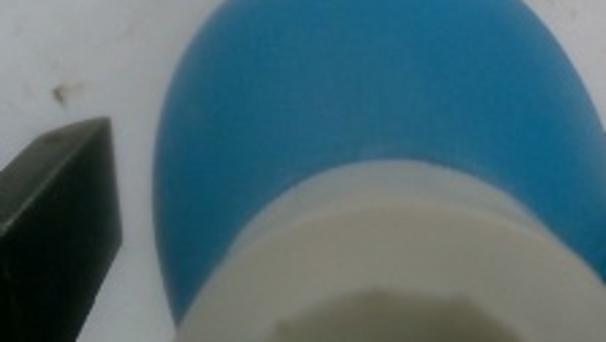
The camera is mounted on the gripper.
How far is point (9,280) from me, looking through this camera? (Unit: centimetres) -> around 7.0 centimetres
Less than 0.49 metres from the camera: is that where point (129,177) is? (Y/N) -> Y
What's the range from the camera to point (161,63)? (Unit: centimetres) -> around 22.4 centimetres
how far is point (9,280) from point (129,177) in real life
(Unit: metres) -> around 0.170 metres
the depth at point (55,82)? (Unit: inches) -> around 9.0 inches
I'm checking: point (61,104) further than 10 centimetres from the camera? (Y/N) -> Y
